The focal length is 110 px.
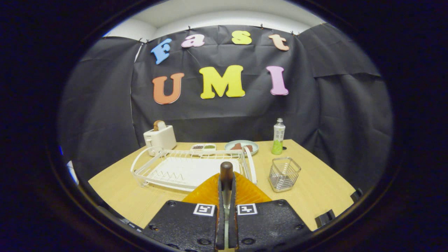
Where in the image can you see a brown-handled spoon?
(226, 171)

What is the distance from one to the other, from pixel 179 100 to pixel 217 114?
1.080 ft

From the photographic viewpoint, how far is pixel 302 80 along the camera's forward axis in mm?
731

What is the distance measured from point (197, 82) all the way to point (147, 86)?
491mm

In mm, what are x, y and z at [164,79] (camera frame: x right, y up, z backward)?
(-533, 482, -750)

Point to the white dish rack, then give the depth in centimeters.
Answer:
(182, 171), 39.0 centimeters

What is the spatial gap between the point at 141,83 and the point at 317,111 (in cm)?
165.4

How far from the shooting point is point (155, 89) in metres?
0.765

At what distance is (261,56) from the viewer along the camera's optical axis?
0.717 metres

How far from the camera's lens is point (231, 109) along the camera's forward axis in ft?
2.712

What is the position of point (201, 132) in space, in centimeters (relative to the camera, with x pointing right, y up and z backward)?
(-19.7, -3.0, -86.3)

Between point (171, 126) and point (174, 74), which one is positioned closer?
point (171, 126)

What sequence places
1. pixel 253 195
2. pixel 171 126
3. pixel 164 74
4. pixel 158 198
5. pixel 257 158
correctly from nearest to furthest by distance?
pixel 253 195 < pixel 158 198 < pixel 257 158 < pixel 171 126 < pixel 164 74

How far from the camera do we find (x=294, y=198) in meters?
0.223

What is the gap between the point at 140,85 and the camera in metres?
0.739

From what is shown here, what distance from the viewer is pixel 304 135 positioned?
0.826m

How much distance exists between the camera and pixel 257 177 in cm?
36.4

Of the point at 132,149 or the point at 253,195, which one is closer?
the point at 253,195

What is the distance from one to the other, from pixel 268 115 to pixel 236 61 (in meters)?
0.560
